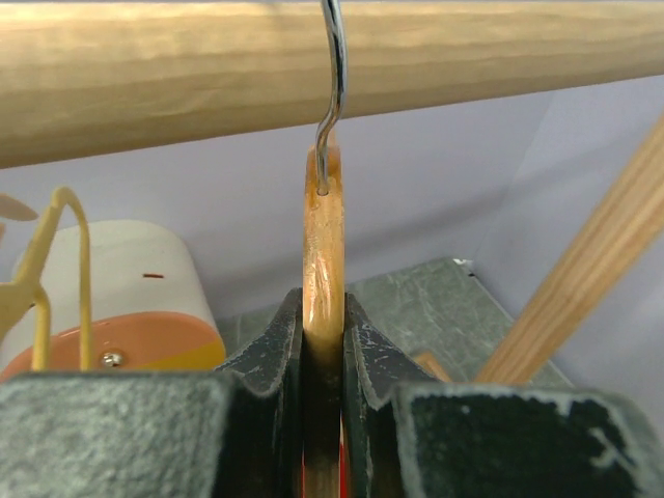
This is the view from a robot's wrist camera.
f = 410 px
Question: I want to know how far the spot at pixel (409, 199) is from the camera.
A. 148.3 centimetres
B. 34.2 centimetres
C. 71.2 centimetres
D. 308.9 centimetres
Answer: C

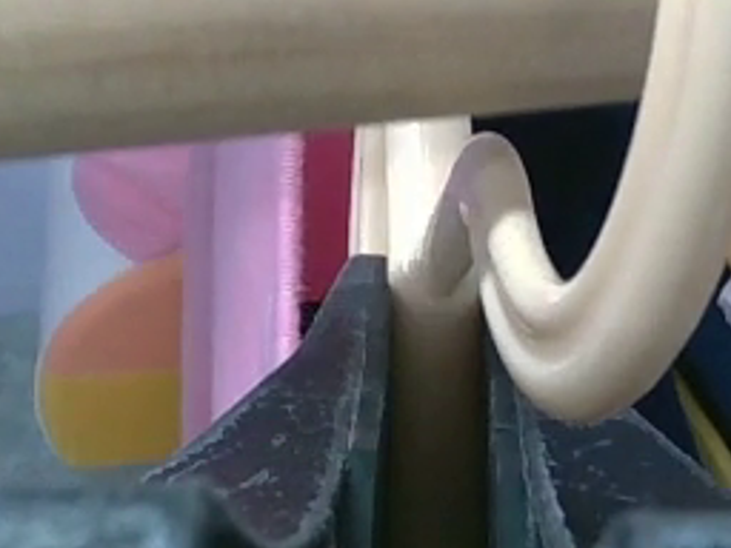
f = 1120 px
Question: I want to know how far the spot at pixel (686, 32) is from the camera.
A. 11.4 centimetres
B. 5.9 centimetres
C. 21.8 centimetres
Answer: B

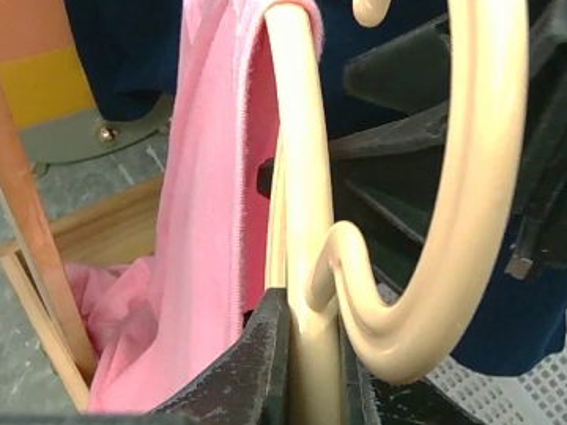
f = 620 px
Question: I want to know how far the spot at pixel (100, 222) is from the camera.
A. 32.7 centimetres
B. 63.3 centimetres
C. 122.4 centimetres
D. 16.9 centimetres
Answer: B

